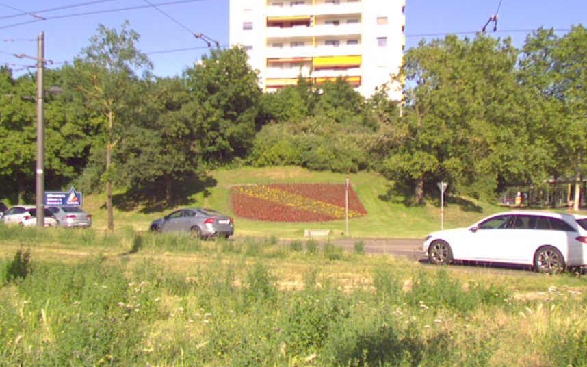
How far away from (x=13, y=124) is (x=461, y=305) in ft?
161

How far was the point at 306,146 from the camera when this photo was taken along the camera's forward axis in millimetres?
53570

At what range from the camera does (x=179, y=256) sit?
61.2 feet

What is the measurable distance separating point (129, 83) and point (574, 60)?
61.7m

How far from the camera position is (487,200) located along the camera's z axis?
65305mm

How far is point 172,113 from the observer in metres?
45.2

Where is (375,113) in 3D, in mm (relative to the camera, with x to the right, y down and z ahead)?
(7151, -5949, 60121)

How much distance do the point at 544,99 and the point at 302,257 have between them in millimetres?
64026

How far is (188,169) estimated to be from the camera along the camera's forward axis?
45.0m

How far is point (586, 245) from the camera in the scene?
15666mm

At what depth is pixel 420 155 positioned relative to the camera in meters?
44.3

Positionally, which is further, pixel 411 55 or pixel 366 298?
pixel 411 55

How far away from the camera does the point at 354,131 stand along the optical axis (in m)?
57.5

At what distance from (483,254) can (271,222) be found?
25856 mm

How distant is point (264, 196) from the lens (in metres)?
48.3

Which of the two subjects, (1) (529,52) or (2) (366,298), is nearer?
(2) (366,298)

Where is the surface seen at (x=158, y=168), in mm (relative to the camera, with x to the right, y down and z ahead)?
(-8556, -884, 42895)

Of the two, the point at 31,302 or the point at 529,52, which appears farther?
the point at 529,52

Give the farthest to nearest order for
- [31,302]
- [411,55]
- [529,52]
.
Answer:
[529,52], [411,55], [31,302]

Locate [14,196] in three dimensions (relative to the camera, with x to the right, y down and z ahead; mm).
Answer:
(-24538, 1164, 59085)

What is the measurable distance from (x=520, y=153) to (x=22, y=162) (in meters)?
45.9

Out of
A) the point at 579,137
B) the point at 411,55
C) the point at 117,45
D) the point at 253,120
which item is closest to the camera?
the point at 117,45

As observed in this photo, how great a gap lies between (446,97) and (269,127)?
17.9 meters
